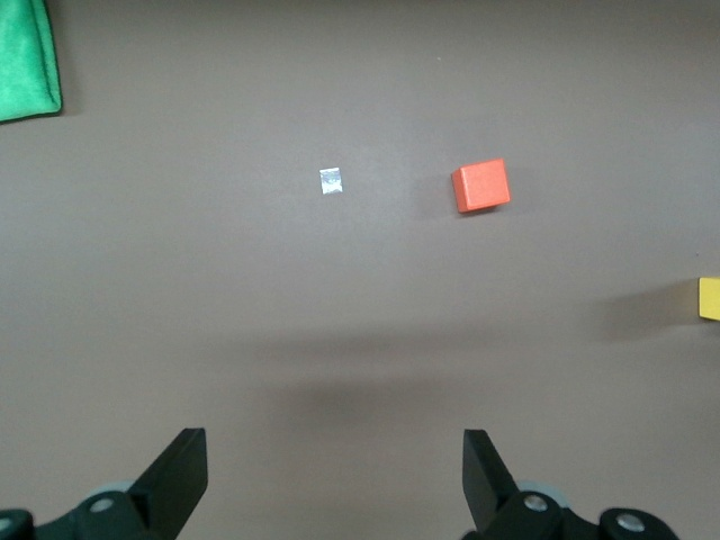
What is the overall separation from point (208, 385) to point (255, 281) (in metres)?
0.145

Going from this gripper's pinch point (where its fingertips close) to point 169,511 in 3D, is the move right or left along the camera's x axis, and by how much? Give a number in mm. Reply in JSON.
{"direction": "left", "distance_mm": 44}

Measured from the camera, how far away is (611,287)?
0.539 m

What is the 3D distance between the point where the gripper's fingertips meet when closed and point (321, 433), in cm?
41.4

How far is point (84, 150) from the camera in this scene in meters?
0.532

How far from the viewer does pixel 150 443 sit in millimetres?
554

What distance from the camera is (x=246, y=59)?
52.4 cm

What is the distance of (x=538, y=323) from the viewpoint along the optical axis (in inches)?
21.35

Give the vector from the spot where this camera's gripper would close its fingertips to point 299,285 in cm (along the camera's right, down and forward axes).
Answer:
(-6.9, -5.0, 37.6)

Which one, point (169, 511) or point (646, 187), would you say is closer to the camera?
point (169, 511)

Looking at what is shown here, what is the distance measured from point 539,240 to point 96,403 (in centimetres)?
59.5

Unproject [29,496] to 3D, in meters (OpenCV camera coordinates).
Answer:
(-0.430, 0.286, 0.558)

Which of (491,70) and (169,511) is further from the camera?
(491,70)

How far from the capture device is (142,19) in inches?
20.57

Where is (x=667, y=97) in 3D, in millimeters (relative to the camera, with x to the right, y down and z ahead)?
(369, -216, 524)

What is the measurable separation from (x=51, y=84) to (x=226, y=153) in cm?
22.3

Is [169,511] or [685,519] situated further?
[685,519]

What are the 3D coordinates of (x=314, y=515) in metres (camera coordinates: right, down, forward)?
(-0.063, 0.310, 0.558)

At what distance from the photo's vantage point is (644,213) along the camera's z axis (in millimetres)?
533

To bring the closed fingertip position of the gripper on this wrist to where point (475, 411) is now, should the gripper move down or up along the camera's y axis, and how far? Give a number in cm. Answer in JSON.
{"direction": "down", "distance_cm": 11.0}

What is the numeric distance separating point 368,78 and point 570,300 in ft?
1.214

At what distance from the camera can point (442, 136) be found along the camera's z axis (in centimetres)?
52.9

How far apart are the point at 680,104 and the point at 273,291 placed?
546mm

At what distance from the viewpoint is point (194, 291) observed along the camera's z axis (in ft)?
1.777

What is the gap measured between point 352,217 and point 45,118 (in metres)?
0.396
